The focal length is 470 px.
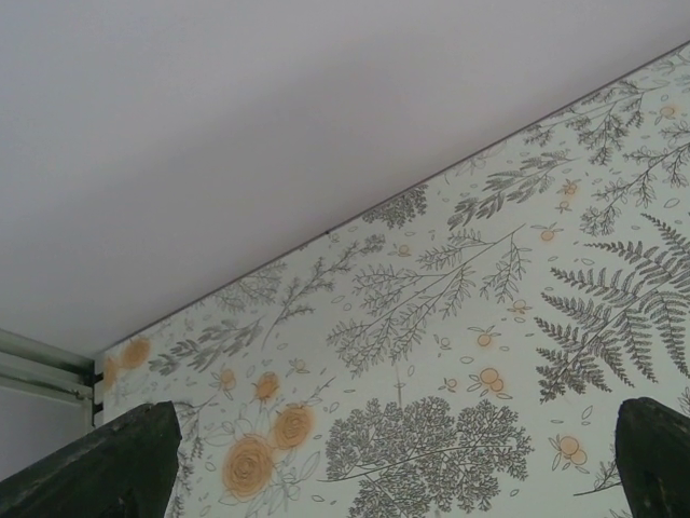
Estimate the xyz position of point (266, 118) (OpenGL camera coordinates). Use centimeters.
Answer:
(-5.2, 9.4, -31.8)

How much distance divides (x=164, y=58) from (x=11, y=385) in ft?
1.008

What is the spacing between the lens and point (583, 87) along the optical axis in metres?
0.365

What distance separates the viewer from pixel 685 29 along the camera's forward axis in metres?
0.344

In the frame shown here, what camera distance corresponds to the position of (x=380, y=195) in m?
0.400

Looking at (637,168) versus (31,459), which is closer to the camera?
(637,168)

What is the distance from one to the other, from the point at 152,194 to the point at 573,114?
1.069ft

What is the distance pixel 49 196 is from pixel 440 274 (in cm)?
26.8

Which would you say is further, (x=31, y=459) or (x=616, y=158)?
(x=31, y=459)

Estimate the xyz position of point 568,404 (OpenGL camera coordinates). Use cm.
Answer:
(13.2, -8.6, -26.4)

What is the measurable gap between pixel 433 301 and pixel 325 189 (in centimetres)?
12.7

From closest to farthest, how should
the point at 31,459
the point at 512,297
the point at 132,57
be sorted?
the point at 132,57 < the point at 512,297 < the point at 31,459

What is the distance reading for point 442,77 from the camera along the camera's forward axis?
1.061 feet

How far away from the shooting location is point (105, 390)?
0.418 m

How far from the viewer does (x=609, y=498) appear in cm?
23.5

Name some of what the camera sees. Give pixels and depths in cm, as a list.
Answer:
- flowered tablecloth [575,271]: 29.9 cm

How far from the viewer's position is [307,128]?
33.3 cm

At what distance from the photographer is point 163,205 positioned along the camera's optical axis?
0.352 metres
